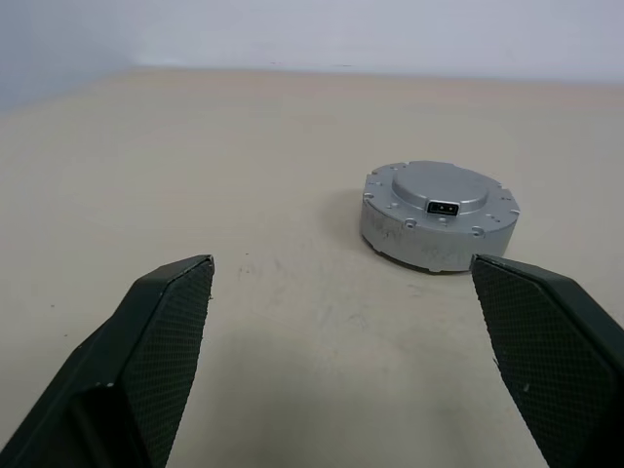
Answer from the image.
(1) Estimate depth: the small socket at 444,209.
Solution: Around 7.4 in.
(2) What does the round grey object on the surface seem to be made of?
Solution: Metal
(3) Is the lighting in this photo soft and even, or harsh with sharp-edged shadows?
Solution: Soft and even
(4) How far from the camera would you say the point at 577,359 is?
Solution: Around 2.5 in.
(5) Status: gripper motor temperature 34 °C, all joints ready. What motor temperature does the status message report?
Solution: The gripper motor temperature is reported as 34 °C.
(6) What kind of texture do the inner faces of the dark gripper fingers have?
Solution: They have a fine, ridged or grid-like texture.
